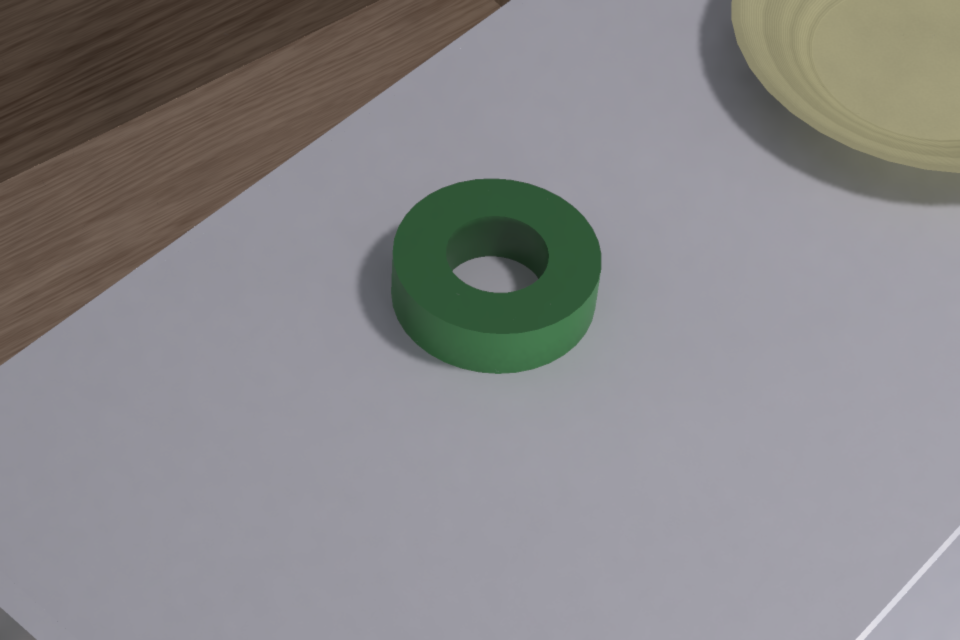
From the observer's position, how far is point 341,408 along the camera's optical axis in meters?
0.63

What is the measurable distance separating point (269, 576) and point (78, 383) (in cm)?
9.1

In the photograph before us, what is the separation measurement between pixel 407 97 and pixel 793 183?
13.5 cm

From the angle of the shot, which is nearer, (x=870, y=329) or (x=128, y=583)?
(x=128, y=583)

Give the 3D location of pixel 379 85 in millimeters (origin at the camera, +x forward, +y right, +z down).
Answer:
(1352, -65, -151)

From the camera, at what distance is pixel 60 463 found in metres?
0.61

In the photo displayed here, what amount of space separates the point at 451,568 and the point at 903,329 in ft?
0.56

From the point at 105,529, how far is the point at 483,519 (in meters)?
0.11

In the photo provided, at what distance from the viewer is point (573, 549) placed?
601 mm

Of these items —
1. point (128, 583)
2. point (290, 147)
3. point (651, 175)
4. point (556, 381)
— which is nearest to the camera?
point (128, 583)

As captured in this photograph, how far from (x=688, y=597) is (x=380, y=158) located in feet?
0.63

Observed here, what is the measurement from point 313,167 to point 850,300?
7.12 inches

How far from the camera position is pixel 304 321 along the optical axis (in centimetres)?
65.1

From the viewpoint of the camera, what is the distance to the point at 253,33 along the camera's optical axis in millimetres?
2675

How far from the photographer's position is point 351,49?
4.502ft

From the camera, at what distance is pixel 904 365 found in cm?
65.3

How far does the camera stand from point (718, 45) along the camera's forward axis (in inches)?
29.30

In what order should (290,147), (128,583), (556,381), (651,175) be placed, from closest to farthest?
(128,583)
(556,381)
(651,175)
(290,147)

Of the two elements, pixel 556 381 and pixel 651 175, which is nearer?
pixel 556 381

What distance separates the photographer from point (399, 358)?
643 mm

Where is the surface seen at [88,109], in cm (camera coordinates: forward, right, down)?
(257.0, -48.1, -25.8)

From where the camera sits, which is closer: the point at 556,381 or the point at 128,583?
the point at 128,583

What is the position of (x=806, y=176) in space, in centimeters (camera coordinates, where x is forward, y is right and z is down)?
(70.4, 11.0, -4.8)
